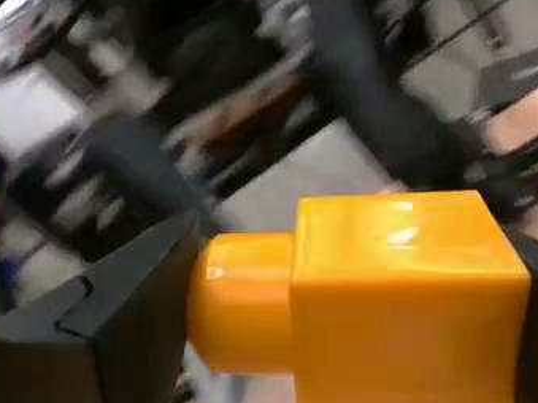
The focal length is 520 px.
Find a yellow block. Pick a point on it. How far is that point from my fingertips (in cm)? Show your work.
Where the fingertips would meet: pixel (335, 234), depth ≈ 10.9 cm
Yellow block: pixel (368, 303), depth ≈ 8.3 cm
Forward = object depth - fingertip depth = 8.3 - 10.9 = -2.6 cm
Right of the fingertips ≈ 0.3 cm
Down from the fingertips ≈ 0.7 cm
Distance = √(forward² + right² + down²) = √((-2.6)² + 0.3² + 0.7²) = 2.7 cm
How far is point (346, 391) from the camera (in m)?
0.089
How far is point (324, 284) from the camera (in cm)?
8.3
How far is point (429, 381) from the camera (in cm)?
8.7
